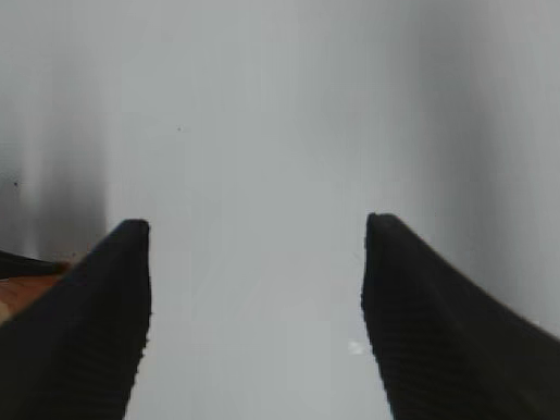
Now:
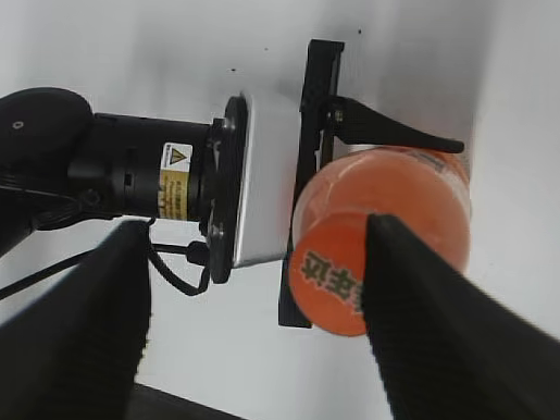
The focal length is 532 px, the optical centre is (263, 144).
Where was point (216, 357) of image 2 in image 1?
out of view
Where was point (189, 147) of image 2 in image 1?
out of view
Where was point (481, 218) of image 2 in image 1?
hidden
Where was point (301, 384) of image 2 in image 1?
out of view
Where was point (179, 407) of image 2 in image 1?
out of view
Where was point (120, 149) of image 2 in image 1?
out of view
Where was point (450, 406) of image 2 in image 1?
on the gripper
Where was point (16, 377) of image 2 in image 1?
on the gripper
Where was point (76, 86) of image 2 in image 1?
out of view
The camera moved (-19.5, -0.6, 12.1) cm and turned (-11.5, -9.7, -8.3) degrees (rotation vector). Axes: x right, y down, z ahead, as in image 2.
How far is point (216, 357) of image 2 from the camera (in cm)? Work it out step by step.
Match in image 1: out of view, so can't triangulate
Depth by eye: about 42.3 cm
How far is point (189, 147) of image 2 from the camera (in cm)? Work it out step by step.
Match in image 1: out of view, so can't triangulate
Depth by eye: about 27.1 cm
